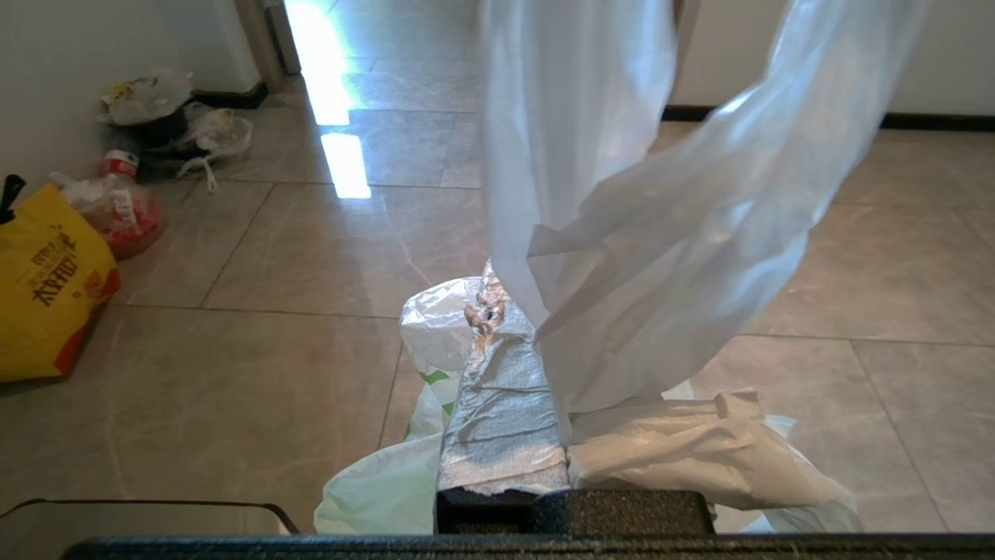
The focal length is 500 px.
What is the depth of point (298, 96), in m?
1.590
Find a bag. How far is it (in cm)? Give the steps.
Position in the image: (60, 278)
Opposite edges: (60, 194), (60, 376)
Span in pixels = 376 − 194 = 182 px
Physical span ≈ 31.9 cm
Distance from the camera = focal length × physical span ÷ span in pixels = 500 × 31.9 ÷ 182 = 87.6 cm
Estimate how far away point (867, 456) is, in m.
0.794
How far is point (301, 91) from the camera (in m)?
1.617
